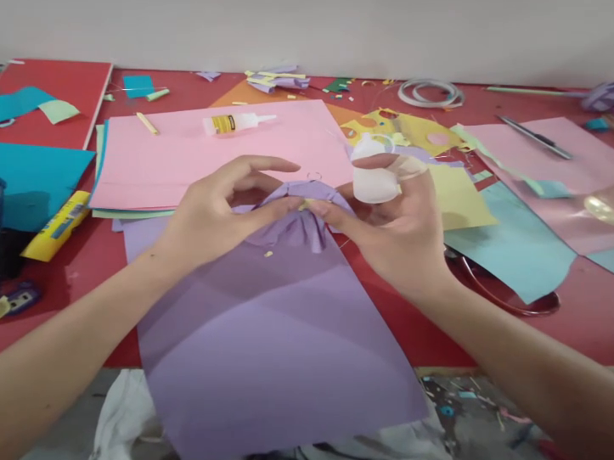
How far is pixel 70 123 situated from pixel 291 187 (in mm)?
344

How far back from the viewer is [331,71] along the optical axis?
0.434 m

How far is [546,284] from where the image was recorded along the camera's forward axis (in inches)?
12.52

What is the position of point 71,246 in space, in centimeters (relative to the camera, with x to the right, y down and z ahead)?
(-23.8, 2.4, 23.3)

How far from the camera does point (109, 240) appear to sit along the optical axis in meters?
0.244

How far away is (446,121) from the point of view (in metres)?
0.446

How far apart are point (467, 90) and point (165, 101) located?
0.510 metres

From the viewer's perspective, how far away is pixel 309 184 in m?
0.207

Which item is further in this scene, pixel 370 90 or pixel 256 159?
pixel 370 90

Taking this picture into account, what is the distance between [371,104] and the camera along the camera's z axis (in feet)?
1.420

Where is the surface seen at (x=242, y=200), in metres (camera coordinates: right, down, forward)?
(-0.061, -0.037, 0.241)

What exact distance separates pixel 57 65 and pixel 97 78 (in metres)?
0.074

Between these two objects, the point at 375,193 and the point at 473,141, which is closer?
the point at 375,193

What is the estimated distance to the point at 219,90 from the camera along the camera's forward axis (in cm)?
38.2

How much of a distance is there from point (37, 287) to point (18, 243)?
2.43 inches

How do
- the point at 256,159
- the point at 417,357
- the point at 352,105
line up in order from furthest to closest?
the point at 352,105 > the point at 417,357 > the point at 256,159

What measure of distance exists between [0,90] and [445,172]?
1.998ft

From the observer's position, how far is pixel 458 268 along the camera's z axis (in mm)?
306

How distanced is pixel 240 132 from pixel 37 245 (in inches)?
11.41

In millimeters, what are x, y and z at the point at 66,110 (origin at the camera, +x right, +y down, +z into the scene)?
(-326, -218, 289)

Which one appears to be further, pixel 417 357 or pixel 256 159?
pixel 417 357

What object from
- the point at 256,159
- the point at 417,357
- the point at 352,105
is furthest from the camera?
the point at 352,105

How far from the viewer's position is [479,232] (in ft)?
1.105
